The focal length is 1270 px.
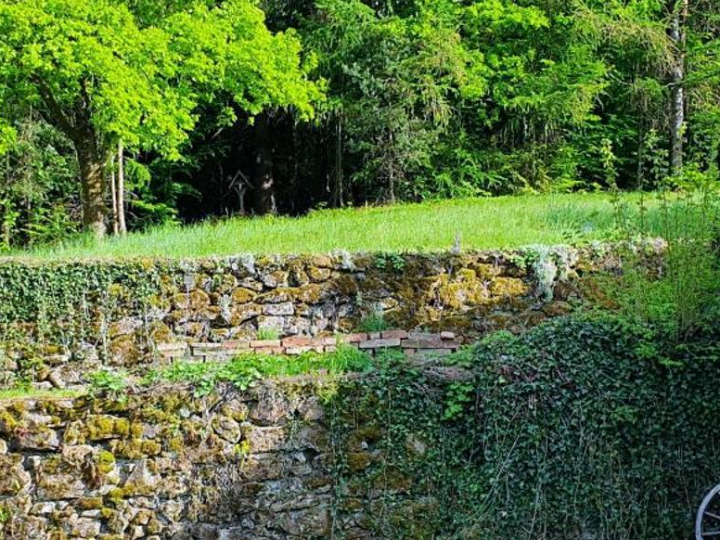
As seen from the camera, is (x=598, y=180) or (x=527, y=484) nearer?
(x=527, y=484)

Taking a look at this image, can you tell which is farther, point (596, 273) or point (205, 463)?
point (596, 273)

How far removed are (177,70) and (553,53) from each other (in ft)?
36.5

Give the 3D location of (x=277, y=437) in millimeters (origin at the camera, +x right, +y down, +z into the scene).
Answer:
(-741, 1504, 11360)

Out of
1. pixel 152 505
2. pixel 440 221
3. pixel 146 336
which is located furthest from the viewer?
pixel 440 221

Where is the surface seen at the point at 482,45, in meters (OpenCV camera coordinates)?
(2.77, -5.11, 29.49)

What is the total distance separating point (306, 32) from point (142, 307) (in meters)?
13.4

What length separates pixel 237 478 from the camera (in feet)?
36.9

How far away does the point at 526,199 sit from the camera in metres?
24.8

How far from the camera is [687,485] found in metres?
11.6

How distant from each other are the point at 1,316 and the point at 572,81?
663 inches

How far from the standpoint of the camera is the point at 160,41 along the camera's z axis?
2110 centimetres

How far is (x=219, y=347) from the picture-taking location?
50.7ft

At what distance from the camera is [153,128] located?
21639 millimetres

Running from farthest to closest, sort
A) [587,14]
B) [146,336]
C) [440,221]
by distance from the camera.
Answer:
1. [587,14]
2. [440,221]
3. [146,336]

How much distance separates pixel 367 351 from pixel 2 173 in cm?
1308

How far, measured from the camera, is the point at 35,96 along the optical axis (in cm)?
2122

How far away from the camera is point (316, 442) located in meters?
11.4

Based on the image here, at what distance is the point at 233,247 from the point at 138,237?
2950 mm

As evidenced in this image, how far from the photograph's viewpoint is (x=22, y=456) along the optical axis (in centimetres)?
1115

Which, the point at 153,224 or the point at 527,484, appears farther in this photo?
the point at 153,224

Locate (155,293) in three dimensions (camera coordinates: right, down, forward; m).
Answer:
(-2.56, 0.30, 15.72)

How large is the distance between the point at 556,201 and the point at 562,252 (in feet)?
24.7
